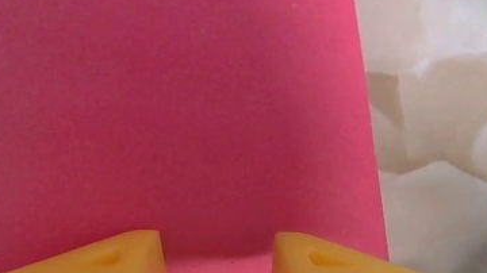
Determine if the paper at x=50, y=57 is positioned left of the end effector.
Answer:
Yes.
